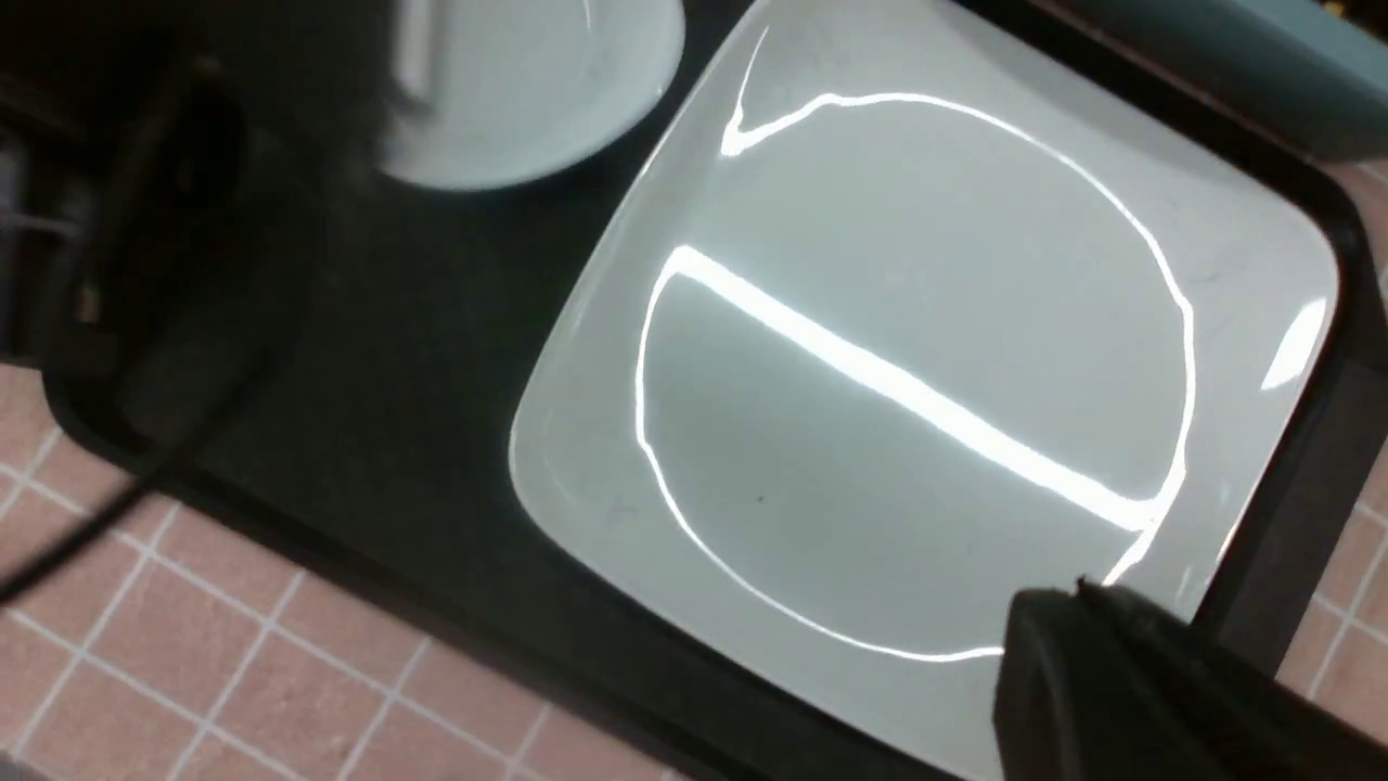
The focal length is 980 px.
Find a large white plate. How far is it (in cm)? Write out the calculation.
Position in the image: (933, 350)
Edges: (622, 206), (1223, 548)
Span in pixels = √((1223 − 622)² + (548 − 206)²) = 691 px
Actual span ≈ 25.3 cm
Distance from the camera = focal length × actual span / span in pixels = 980 × 25.3 / 691 = 35.9 cm
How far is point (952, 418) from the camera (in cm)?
36.1
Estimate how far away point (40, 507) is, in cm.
33.1
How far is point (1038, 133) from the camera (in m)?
0.369
